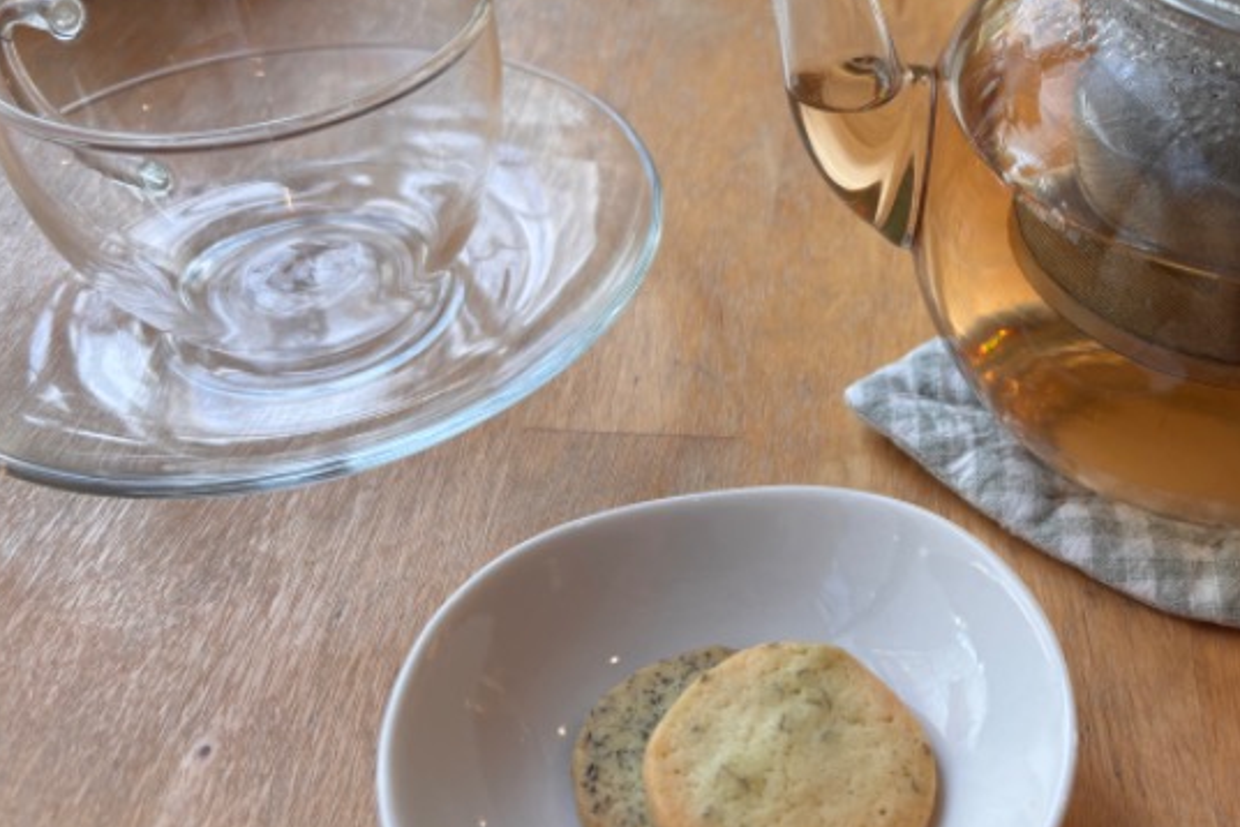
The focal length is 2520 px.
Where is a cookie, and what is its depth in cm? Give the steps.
Location: (793, 777)
Edges: (650, 742), (931, 814)
Span in pixels = sqrt((931 - 650)^2 + (814 - 742)^2) = 290 px
Actual span: about 4.5 cm
Depth = focal length * actual span / span in pixels = 2520 * 4.5 / 290 = 39.1 cm
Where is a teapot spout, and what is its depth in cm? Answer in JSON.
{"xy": [839, 45], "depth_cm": 45.6}
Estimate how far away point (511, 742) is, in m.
0.41
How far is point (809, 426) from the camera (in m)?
0.48
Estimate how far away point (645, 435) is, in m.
0.48
